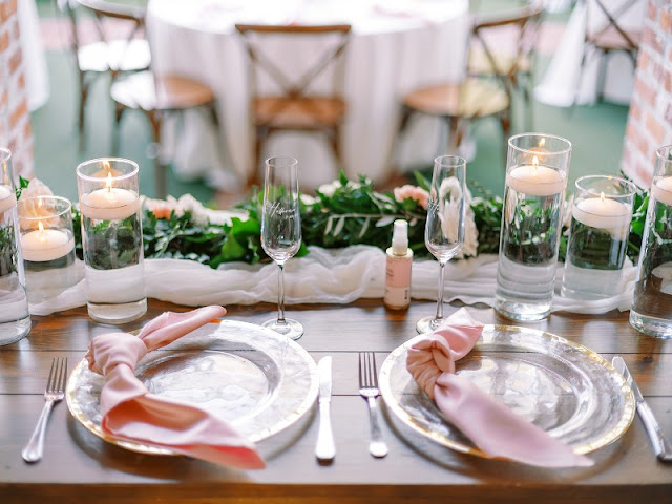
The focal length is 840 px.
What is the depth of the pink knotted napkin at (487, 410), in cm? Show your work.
Opposite edges: (458, 309), (586, 467)
True size: about 25.8 cm
Size in pixels = sqrt((586 - 458)^2 + (467 - 309)^2) = 203 px
Depth = focal length * true size / size in pixels = 840 * 25.8 / 203 = 106.8 cm
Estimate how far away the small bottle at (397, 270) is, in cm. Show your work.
Opposite edges: (400, 219), (397, 310)
True size: about 15.1 cm
Size in pixels = sqrt((400 - 397)^2 + (310 - 219)^2) = 91 px
Depth = focal length * true size / size in pixels = 840 * 15.1 / 91 = 139.4 cm
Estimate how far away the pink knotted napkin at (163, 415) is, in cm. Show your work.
Opposite edges: (205, 306), (248, 469)
True size: about 21.0 cm
Size in pixels = sqrt((248 - 205)^2 + (469 - 306)^2) = 169 px
Depth = focal length * true size / size in pixels = 840 * 21.0 / 169 = 104.4 cm
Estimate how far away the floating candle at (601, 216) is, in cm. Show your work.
Opposite edges: (573, 205), (629, 226)
True size: about 9.5 cm
Size in pixels = sqrt((629 - 573)^2 + (226 - 205)^2) = 60 px
Depth = focal length * true size / size in pixels = 840 * 9.5 / 60 = 133.0 cm
